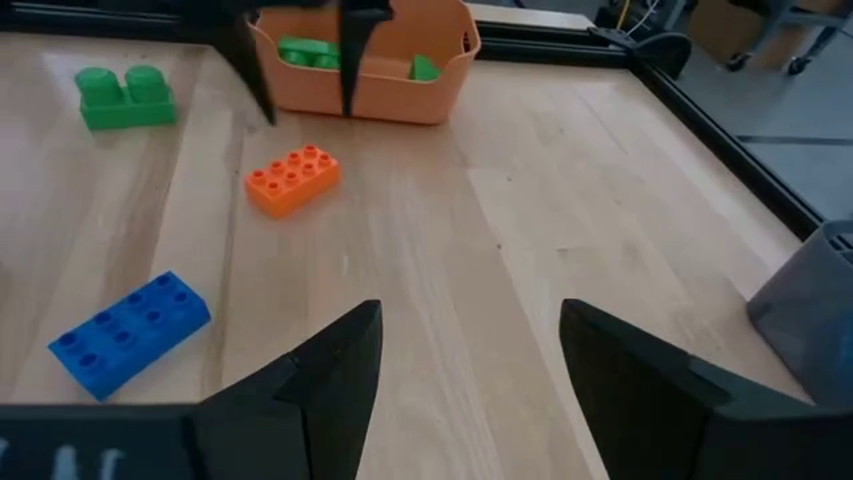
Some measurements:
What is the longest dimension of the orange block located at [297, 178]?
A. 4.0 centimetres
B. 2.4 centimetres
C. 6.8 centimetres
C
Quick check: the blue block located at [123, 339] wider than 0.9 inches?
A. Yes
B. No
A
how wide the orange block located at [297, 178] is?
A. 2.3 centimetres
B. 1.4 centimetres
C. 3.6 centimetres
C
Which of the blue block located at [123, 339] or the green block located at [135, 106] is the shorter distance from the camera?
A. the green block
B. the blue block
B
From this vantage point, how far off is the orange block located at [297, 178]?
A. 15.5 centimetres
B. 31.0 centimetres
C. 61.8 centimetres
B
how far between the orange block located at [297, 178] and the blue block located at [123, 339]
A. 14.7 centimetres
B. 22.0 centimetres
A
